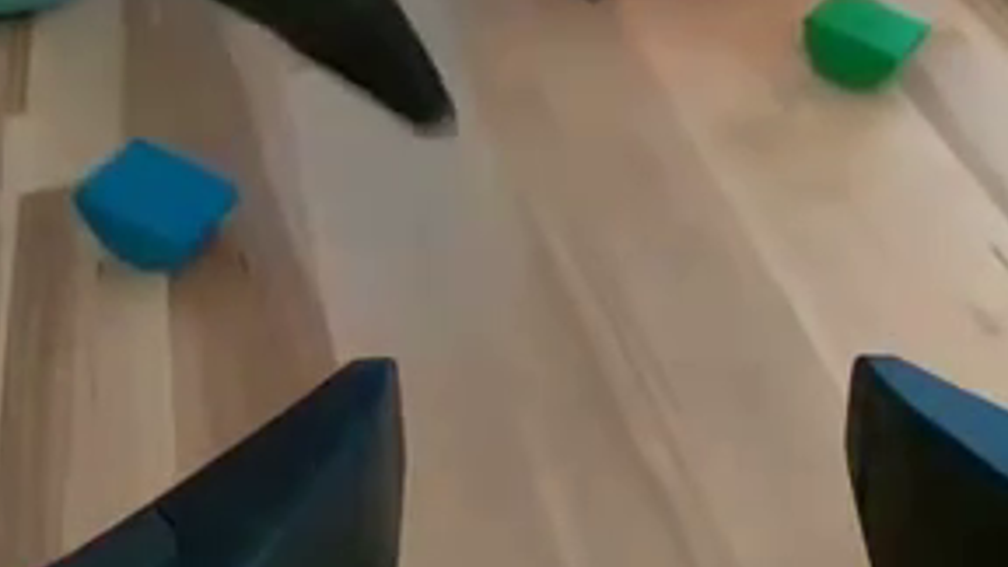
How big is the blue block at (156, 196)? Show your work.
Real size ≈ 3.4 cm
Endpoints: (112, 253), (186, 160)
Size in the image = sqrt((186 - 112)^2 + (253 - 160)^2) = 119 px
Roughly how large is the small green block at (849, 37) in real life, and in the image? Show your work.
Real size ≈ 3.6 cm
Endpoints: (811, 18), (902, 63)
Size in the image = sqrt((902 - 811)^2 + (63 - 18)^2) = 102 px
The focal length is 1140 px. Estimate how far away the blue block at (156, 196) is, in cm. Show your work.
Distance from the camera = focal length * real size / size in the image = 1140 * 3.4 / 119 = 32.6 cm
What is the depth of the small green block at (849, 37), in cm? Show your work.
Distance from the camera = focal length * real size / size in the image = 1140 * 3.6 / 102 = 40.2 cm
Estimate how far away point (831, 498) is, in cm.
29.1
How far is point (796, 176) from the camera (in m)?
0.383
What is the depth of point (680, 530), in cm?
28.1
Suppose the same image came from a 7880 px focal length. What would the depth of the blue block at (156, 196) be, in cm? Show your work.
Distance from the camera = focal length * real size / size in the image = 7880 * 3.4 / 119 = 225.1 cm
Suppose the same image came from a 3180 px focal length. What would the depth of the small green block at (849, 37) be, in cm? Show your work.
Distance from the camera = focal length * real size / size in the image = 3180 * 3.6 / 102 = 112.2 cm
